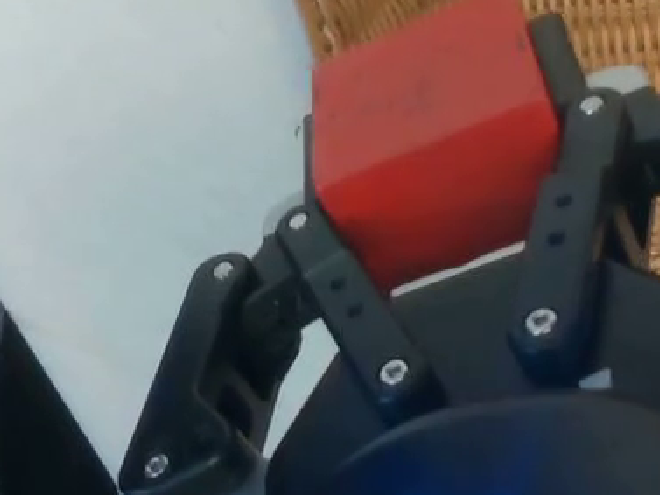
Give me the range from the camera to the surface at (158,268). No need to be exact.

62 centimetres

which one closer to camera, the surface at (524,135) or the surface at (60,256)?

the surface at (524,135)

How far into the scene is the surface at (160,35), counting from the camera? No need to be exact.

51 centimetres

What's the distance between the surface at (175,163) and the surface at (158,268)? No need to be exact.

8 centimetres

How much farther away does the surface at (175,163) sit than the surface at (398,247)? No need to be exact.

37 centimetres

